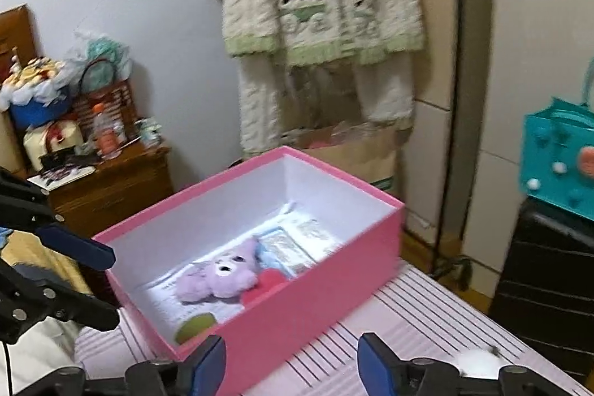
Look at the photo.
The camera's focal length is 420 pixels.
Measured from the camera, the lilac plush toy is 477 millimeters away.
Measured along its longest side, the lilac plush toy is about 103 millimeters.
